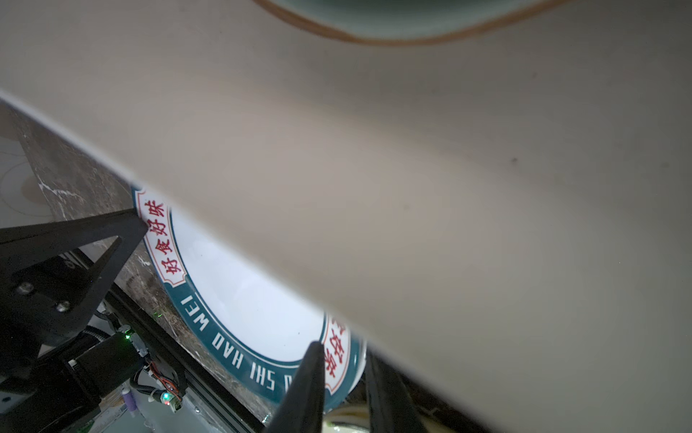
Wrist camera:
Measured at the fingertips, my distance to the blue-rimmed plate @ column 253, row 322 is 11.7cm.
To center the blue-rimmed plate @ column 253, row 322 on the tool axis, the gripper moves 6.9cm left and 6.4cm down.
